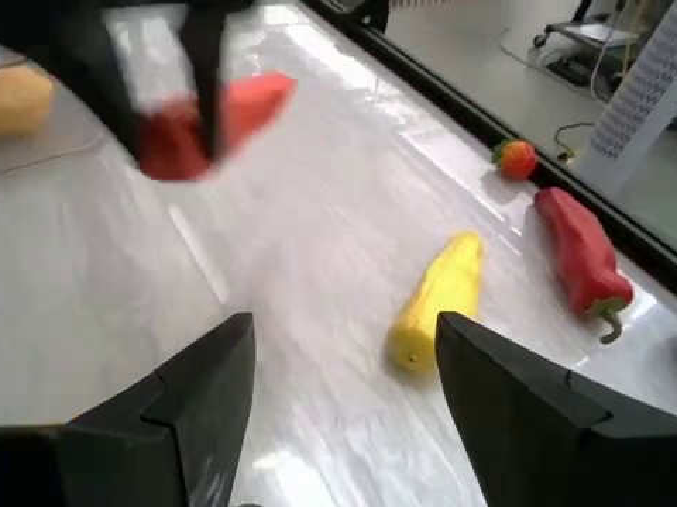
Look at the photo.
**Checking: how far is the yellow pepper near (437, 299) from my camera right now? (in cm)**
The camera is 26.5 cm from the yellow pepper near (437, 299).

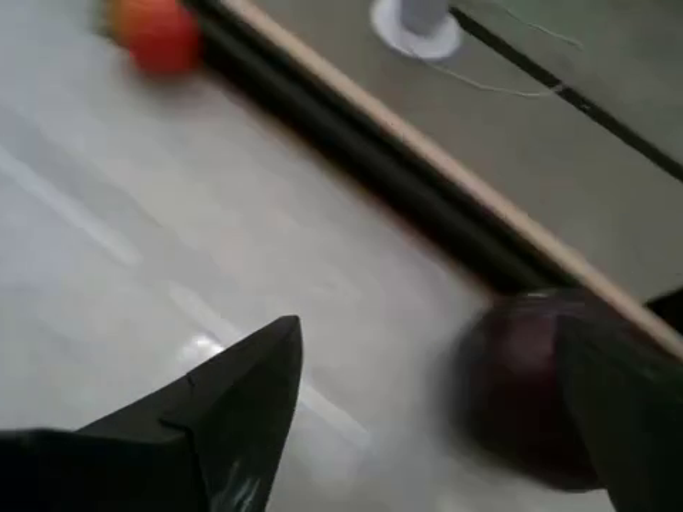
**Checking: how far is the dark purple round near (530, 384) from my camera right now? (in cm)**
The camera is 13.8 cm from the dark purple round near (530, 384).

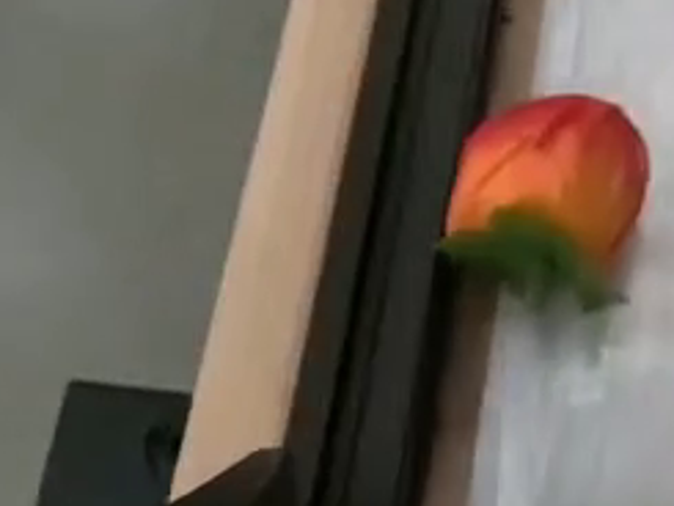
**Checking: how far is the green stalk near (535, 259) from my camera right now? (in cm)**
The camera is 14.0 cm from the green stalk near (535, 259).

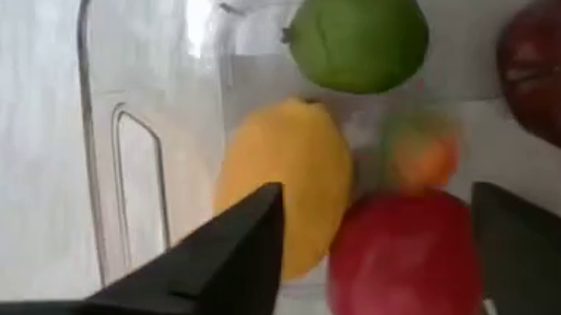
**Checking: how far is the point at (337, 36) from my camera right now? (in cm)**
The camera is 16.9 cm from the point at (337, 36).

